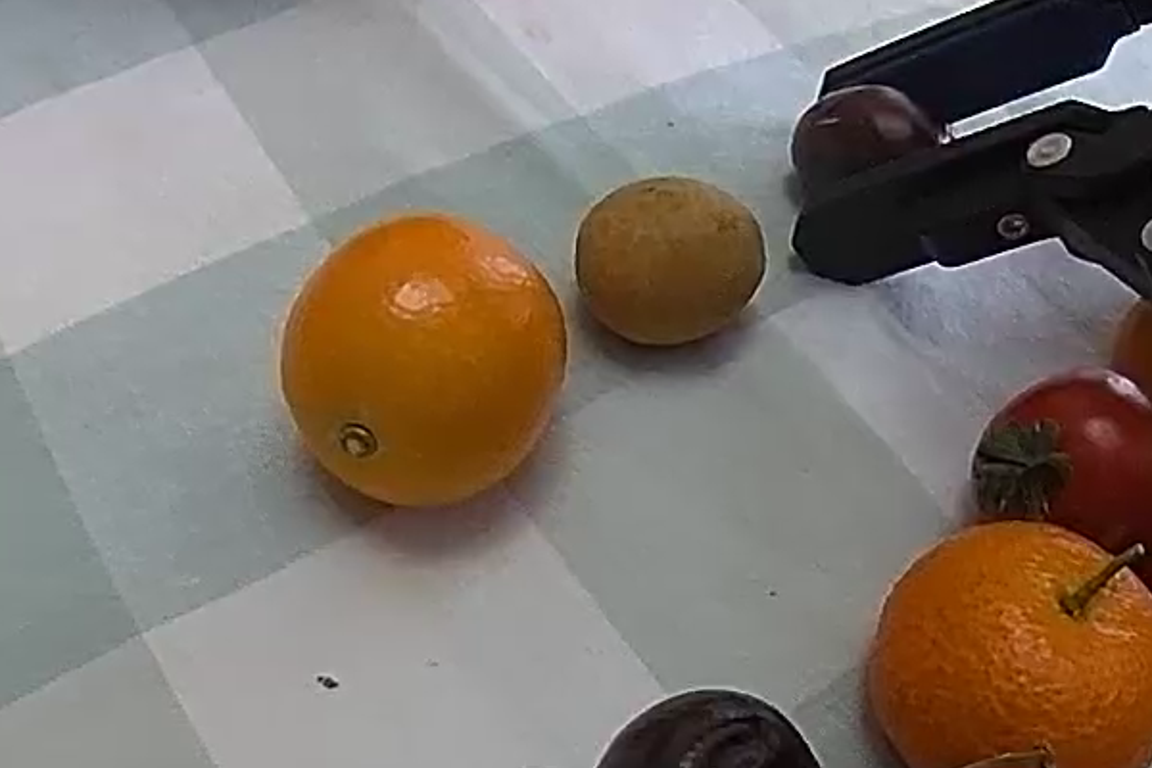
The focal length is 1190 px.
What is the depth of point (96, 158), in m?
0.174
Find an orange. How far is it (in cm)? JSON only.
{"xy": [423, 344], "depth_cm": 13.6}
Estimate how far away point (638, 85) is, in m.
0.212
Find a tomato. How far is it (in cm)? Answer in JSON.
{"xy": [1085, 450], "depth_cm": 15.6}
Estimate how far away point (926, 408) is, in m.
0.188
